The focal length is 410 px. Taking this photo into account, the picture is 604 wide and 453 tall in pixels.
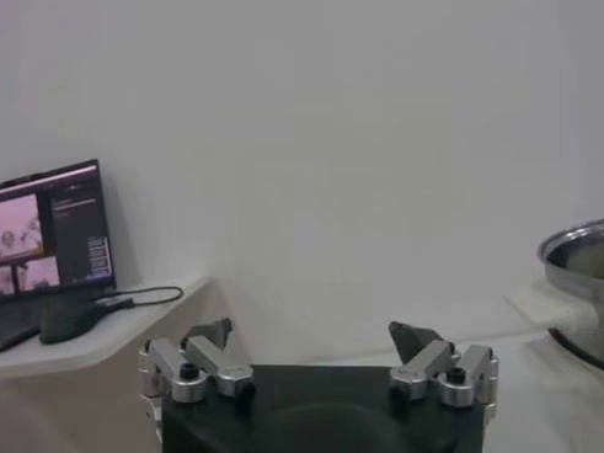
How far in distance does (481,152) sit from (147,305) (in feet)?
1.918

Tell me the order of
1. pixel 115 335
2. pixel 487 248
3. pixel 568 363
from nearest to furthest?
1. pixel 568 363
2. pixel 115 335
3. pixel 487 248

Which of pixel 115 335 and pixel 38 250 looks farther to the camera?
pixel 38 250

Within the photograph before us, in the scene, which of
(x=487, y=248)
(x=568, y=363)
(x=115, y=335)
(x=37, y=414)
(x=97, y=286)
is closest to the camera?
(x=568, y=363)

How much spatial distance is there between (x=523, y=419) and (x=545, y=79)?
1.650 feet

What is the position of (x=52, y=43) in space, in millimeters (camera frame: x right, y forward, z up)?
(-491, 782, 359)

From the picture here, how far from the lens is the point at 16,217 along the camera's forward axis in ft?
2.624

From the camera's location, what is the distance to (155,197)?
777 millimetres

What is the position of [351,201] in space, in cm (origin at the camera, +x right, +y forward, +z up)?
(8.6, 71.5, 4.4)

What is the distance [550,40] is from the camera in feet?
2.078

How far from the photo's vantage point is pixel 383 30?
0.675 m

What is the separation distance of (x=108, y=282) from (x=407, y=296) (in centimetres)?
55.4

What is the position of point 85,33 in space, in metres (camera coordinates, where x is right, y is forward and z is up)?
(-0.417, 0.768, 0.370)

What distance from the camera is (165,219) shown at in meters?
0.779

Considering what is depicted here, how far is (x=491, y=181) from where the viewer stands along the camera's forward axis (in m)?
0.672

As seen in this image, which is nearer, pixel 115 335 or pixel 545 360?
pixel 545 360

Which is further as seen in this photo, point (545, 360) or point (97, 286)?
point (97, 286)

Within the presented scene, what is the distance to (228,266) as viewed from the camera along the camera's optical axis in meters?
0.767

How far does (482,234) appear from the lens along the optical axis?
2.240 ft

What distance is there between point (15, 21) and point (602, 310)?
3.427 feet

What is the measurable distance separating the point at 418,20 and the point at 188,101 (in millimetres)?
423

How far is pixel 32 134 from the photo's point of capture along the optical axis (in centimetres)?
81.0

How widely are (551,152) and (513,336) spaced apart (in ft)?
1.012
